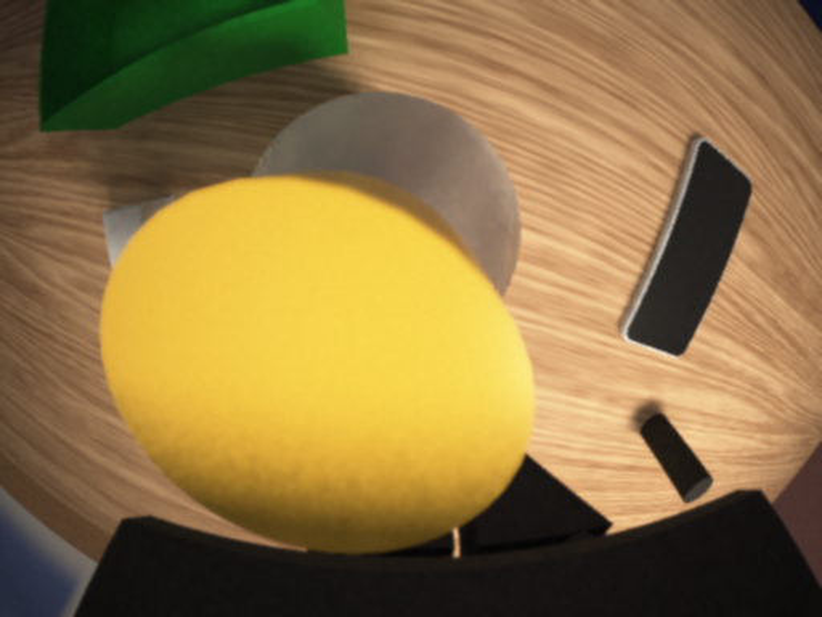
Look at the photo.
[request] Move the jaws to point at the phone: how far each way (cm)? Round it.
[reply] 19 right; 3 up
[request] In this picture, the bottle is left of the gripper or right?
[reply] left
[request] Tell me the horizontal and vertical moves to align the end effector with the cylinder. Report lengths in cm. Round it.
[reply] 20 right; 13 down
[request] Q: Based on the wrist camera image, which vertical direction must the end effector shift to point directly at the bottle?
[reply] up
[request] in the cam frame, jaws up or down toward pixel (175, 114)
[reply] up
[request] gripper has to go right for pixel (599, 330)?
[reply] yes
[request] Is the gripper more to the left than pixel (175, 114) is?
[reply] no
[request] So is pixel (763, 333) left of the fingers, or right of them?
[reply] right
